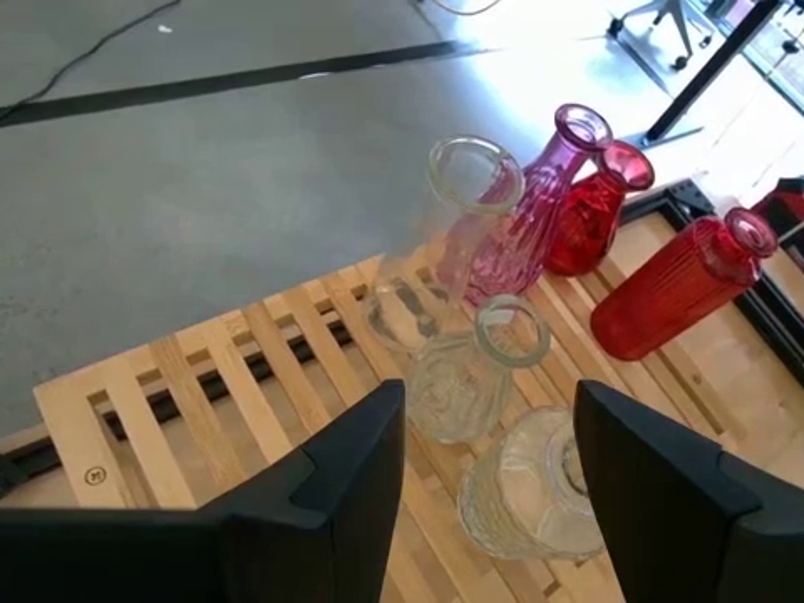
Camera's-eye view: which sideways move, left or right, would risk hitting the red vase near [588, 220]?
right
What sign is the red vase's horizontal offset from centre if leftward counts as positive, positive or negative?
negative
